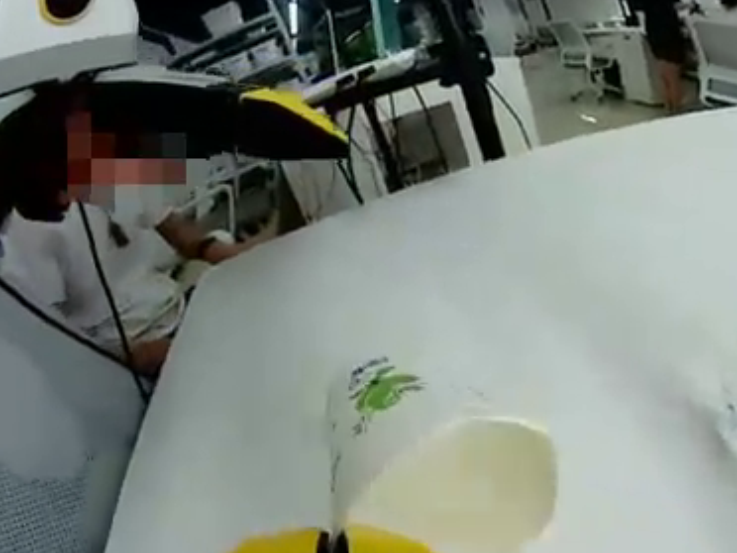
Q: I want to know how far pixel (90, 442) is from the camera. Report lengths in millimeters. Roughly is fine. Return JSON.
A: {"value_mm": 225}
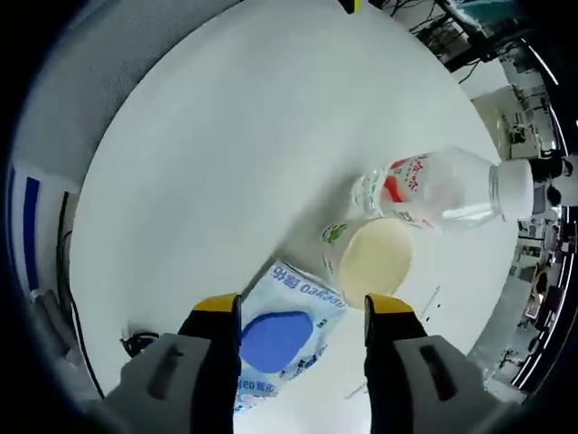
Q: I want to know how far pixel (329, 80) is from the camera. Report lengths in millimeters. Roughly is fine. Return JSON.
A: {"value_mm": 195}
